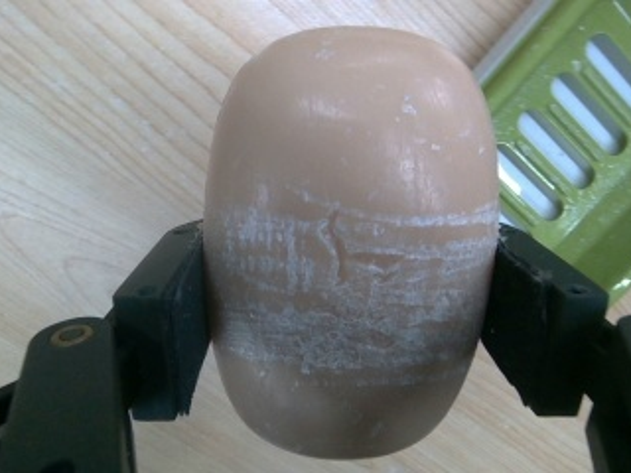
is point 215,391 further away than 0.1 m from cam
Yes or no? Yes
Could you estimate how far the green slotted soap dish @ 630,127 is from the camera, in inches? 6.6 in from the camera.
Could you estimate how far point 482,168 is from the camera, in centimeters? Roughly 7.4 cm.
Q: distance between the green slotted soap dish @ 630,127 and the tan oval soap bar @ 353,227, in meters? Around 0.160 m.
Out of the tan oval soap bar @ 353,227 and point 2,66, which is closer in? It looks like the tan oval soap bar @ 353,227 is nearer.
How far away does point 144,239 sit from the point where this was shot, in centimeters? It's about 17.5 cm away.
